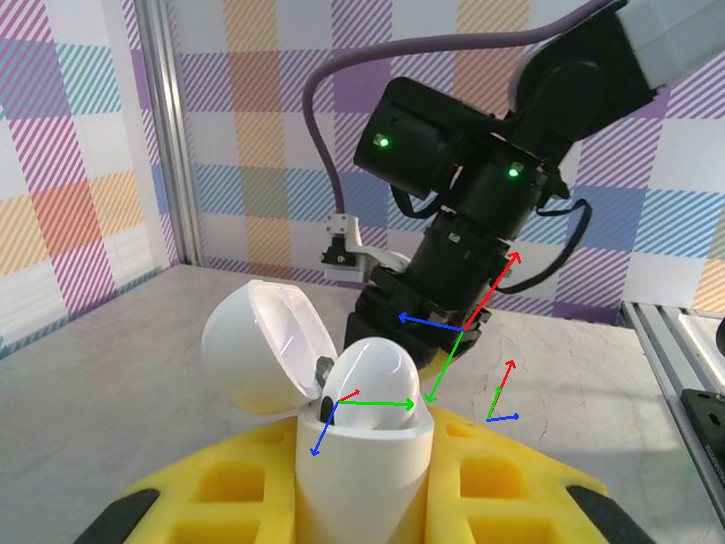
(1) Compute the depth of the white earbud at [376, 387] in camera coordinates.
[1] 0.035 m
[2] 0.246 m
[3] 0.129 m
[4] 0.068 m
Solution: [4]
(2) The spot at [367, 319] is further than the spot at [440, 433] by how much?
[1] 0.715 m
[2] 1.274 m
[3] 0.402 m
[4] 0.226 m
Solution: [4]
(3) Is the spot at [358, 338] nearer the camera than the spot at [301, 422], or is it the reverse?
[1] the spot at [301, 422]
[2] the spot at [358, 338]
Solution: [1]
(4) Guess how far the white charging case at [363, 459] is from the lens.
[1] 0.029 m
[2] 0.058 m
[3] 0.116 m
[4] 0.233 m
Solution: [2]
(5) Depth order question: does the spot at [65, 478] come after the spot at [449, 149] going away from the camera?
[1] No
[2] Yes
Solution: [2]
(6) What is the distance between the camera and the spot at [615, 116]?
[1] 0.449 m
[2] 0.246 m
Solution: [2]
